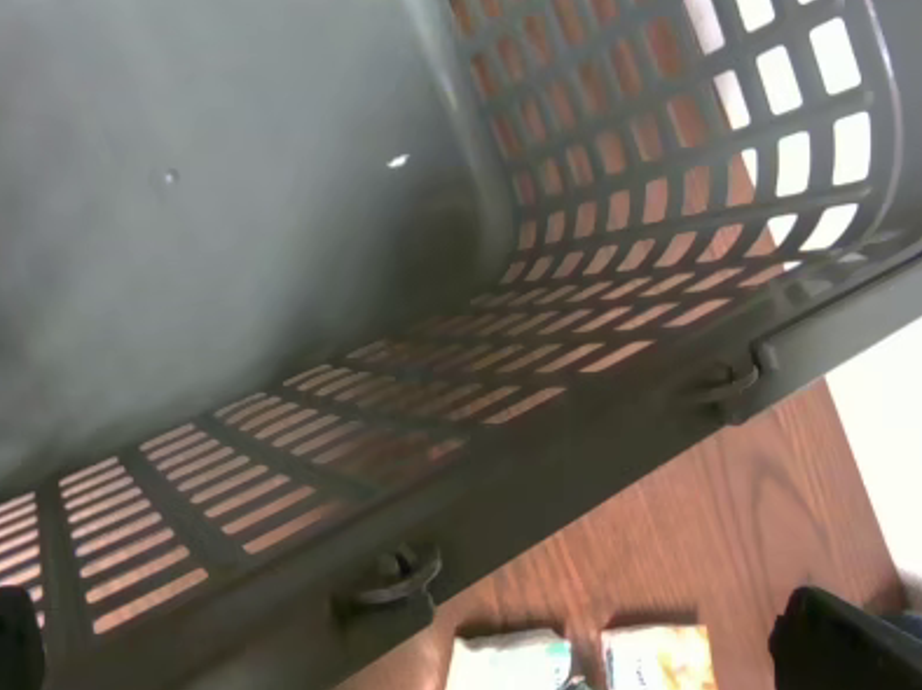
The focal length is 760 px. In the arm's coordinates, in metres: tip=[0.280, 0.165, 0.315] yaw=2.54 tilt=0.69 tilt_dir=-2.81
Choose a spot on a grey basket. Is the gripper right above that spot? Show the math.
Grey basket: pixel (347, 221)
Where the gripper would land: (162, 499)
Error right in the picture ≈ 0.110 m
Error up in the picture ≈ 0.136 m
Picture right, in the arm's axes = (cos(yaw), sin(yaw)) = (cos(2.54), sin(2.54)) = (-0.824, 0.566)
Picture up, in the arm's axes = (-sin(yaw), cos(yaw)) = (-0.566, -0.824)
Move = error right · picture right + error up · picture up = 0.110 · (-0.824, 0.566) + 0.136 · (-0.566, -0.824) = (-0.168, -0.050) m
Target = tip + move = (0.280, 0.165) + (-0.168, -0.050) = (0.112, 0.115) m
Distance to move = √((-0.168)² + (-0.050)²) = 0.175 m
Lined up (within 0.02 m)? 0.175 ≥ 0.02, so no
